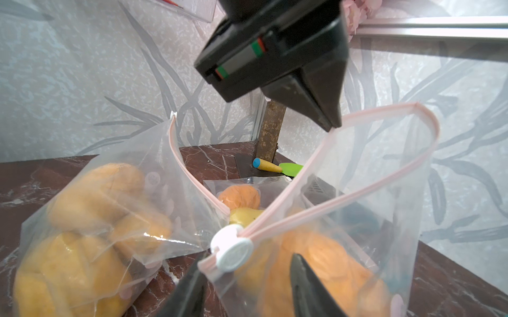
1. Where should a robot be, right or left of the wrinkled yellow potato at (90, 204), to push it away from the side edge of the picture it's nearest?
left
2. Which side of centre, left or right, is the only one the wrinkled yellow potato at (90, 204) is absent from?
right
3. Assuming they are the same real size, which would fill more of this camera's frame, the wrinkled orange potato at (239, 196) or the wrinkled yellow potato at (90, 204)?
the wrinkled yellow potato
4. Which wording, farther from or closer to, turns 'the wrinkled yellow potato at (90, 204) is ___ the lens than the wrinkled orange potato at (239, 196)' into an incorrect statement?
farther from
